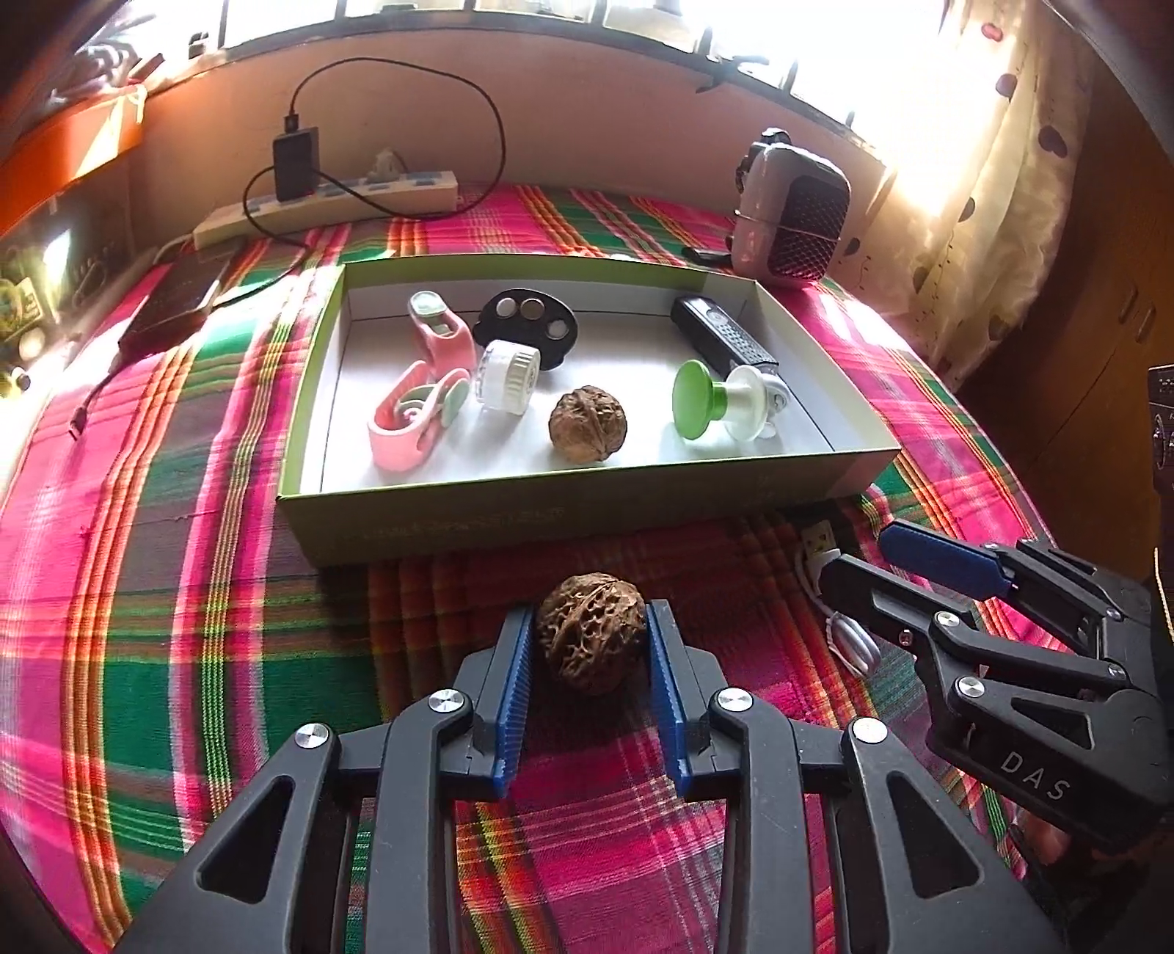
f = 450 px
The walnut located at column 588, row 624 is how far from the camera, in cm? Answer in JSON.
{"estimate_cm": 10.6}

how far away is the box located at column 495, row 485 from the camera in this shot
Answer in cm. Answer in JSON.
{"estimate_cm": 11.5}

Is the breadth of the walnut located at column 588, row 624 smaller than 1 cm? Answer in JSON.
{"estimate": false}

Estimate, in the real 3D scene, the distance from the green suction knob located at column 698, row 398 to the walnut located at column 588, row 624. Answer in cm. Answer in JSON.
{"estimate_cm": 10.7}

